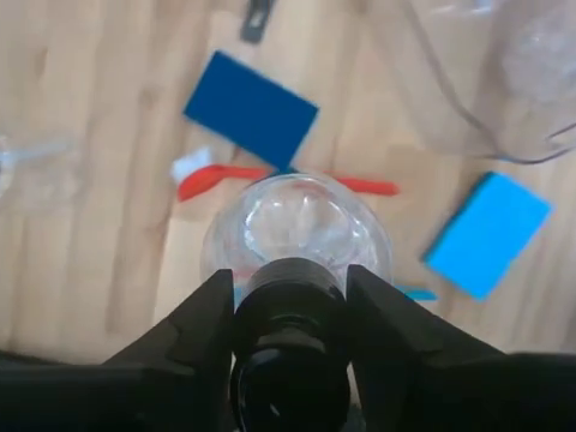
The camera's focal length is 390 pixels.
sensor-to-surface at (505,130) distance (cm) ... 37.2
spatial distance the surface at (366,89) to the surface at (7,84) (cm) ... 33.0
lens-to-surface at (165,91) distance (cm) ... 34.5
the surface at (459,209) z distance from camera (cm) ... 37.5
